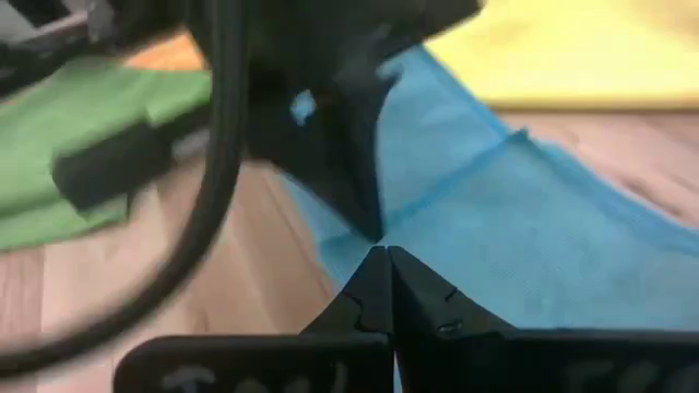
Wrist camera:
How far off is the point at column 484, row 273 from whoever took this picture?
Approximately 18.2 centimetres.

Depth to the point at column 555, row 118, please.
Looks like 23.4 centimetres.

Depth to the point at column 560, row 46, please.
Close to 26.7 centimetres.

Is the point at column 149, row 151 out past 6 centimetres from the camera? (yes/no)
Yes

